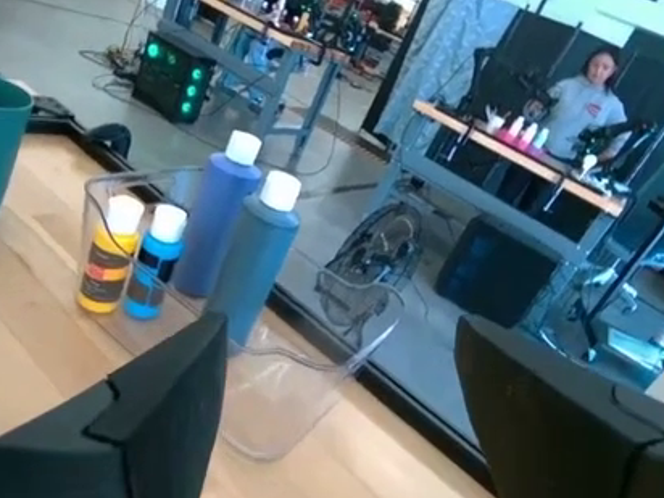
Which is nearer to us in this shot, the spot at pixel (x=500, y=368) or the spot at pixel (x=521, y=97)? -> The spot at pixel (x=500, y=368) sits closer.
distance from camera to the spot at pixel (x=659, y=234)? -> About 296 centimeters.
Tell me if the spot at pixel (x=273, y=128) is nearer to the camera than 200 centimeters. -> no
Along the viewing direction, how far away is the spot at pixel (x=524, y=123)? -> Somewhere near 293 centimeters.
